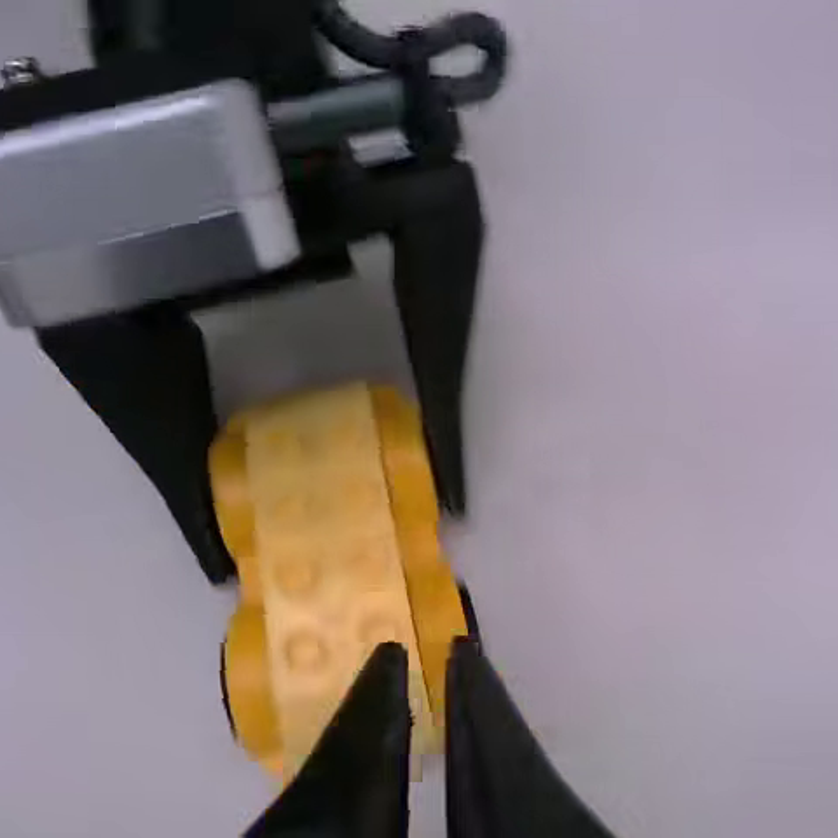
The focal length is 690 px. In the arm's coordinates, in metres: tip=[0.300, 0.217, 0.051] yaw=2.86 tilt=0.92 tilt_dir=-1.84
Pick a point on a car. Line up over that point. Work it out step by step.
Car: at (320, 543)
Spot straight below the gripper: (429, 678)
Offset right in the picture: about -0.026 m
Offset up in the picture: about 0.035 m
Picture right, in the arm's axes = (cos(yaw), sin(yaw)) = (cos(2.86), sin(2.86)) = (-0.961, 0.278)
Picture up, in the arm's axes = (-sin(yaw), cos(yaw)) = (-0.278, -0.961)
Move = offset right * picture right + offset up * picture up = -0.026 * (-0.961, 0.278) + 0.035 * (-0.278, -0.961) = (0.015, -0.041) m
New position = tip + move = (0.300, 0.217) + (0.015, -0.041) = (0.315, 0.176) m
Distance to move = sqrt(0.015^2 + (-0.041)^2) = 0.044 m
Lined up before the move (within 0.02 m)? 0.044 >= 0.02, so no
